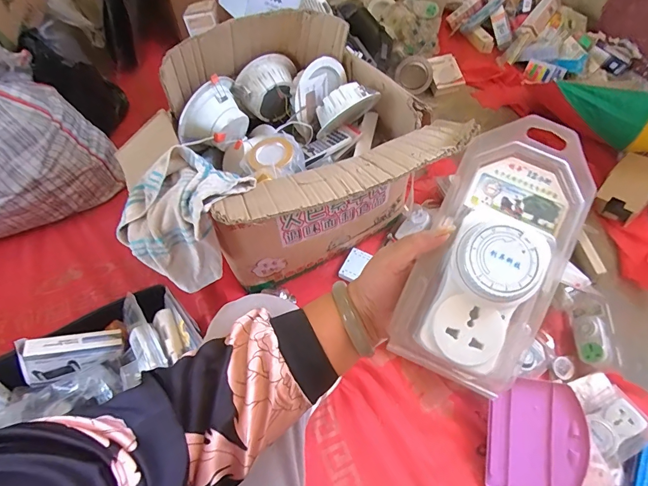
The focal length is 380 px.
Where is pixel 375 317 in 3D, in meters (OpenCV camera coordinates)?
(0.045, 0.065, 0.331)

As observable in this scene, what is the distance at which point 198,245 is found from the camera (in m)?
0.69

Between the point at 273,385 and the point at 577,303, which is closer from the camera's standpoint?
the point at 273,385

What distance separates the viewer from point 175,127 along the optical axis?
32.84 inches

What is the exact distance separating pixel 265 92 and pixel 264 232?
0.34 meters

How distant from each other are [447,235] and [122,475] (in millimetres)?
275

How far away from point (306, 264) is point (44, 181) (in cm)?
72.9

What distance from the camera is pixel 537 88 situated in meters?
1.28

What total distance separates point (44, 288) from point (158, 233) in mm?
613

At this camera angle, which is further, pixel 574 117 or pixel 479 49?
pixel 479 49

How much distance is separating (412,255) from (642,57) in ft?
5.45

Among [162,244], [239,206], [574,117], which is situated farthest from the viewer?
[574,117]

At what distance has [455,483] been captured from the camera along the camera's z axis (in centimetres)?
70.9

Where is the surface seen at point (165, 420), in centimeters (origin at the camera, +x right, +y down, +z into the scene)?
(-12.0, 13.4, 28.3)

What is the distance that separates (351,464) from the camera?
0.73m

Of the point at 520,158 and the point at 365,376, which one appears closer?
the point at 520,158

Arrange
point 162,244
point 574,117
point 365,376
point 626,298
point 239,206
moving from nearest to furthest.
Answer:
point 239,206, point 162,244, point 365,376, point 626,298, point 574,117

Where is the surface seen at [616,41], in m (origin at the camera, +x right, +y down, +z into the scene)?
(1.090, -0.753, 1.400)

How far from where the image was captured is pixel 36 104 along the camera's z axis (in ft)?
3.25

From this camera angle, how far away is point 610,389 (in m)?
0.74

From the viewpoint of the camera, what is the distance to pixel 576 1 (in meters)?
1.57

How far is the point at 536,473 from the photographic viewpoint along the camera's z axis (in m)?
0.70

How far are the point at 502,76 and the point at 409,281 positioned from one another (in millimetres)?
1344
